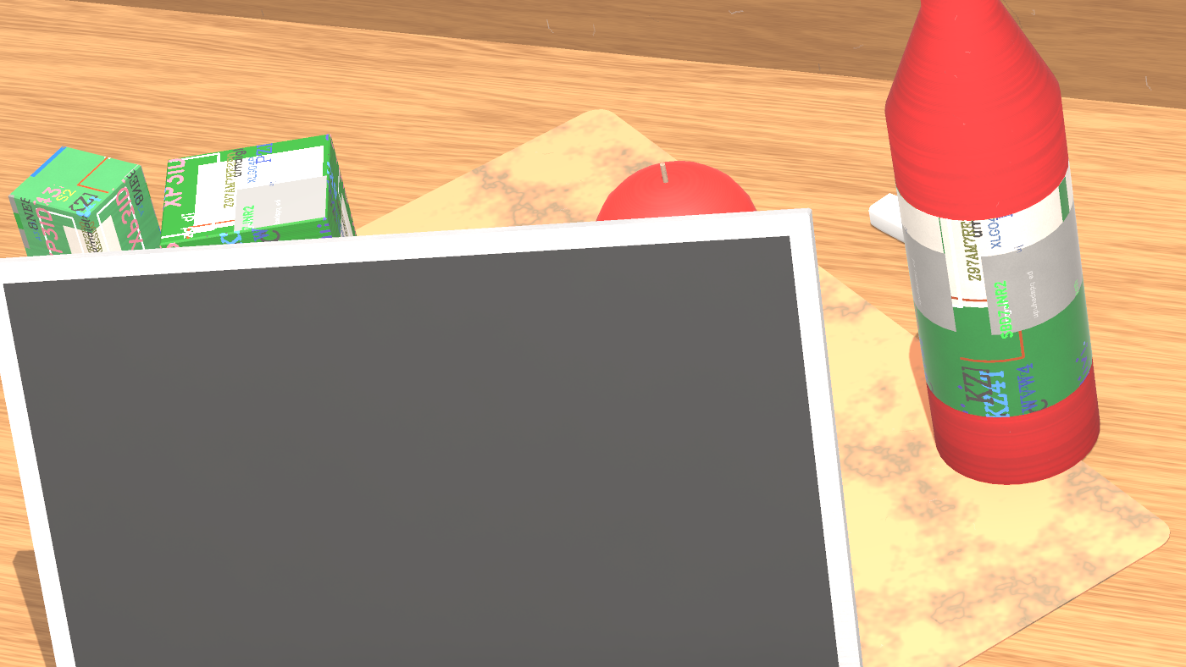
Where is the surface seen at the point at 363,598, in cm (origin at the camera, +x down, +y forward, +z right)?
(11.4, 170.1, -9.9)

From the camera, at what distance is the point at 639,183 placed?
189.1 centimetres

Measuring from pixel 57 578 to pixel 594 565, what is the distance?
0.239m

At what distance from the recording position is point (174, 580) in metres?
1.713

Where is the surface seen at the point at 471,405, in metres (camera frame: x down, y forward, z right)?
(0.030, 1.658, -0.051)

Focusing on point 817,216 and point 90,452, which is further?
point 817,216

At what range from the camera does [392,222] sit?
6.662ft

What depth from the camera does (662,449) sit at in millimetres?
1651

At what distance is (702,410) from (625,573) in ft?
0.276

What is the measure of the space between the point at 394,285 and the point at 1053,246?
0.960 ft

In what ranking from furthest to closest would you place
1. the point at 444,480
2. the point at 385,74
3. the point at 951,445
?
the point at 385,74, the point at 951,445, the point at 444,480

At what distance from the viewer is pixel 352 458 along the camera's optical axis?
1677mm

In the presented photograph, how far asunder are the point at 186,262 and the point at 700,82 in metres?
0.495

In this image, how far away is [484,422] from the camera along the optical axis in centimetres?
166.0

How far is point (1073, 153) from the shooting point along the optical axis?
1.978m

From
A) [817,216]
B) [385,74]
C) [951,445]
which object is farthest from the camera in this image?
[385,74]

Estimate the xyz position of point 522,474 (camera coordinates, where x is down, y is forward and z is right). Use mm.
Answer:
(59, 1666, -30)

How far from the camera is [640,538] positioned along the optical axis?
1.668m

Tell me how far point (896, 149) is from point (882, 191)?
0.920 ft

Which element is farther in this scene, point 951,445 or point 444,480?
point 951,445

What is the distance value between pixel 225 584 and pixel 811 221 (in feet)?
1.016

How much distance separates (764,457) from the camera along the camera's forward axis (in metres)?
1.644

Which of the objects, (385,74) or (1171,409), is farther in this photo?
(385,74)
